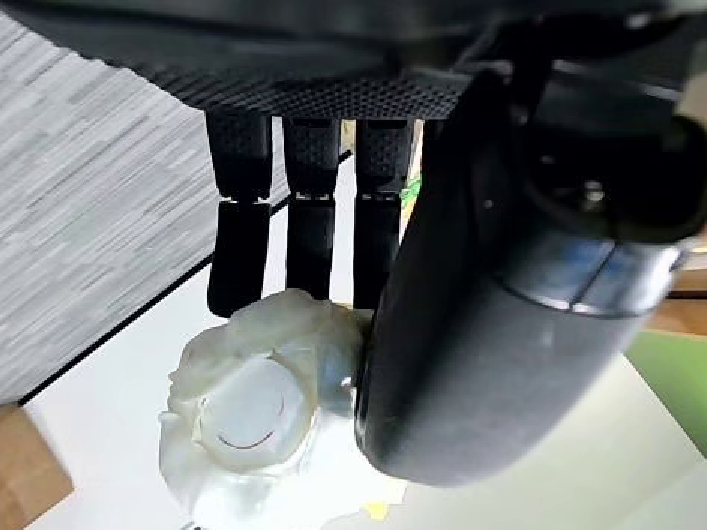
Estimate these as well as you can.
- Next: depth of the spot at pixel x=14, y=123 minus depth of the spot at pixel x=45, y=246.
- about -0.488 m
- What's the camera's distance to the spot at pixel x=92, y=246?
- about 1.736 m
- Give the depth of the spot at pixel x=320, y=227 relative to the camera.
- about 0.160 m
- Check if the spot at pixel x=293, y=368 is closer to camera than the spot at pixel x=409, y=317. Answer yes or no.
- no
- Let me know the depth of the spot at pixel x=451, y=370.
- about 0.063 m
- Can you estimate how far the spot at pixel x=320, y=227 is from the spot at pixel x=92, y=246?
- about 1.853 m
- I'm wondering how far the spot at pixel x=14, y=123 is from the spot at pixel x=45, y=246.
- about 0.608 m
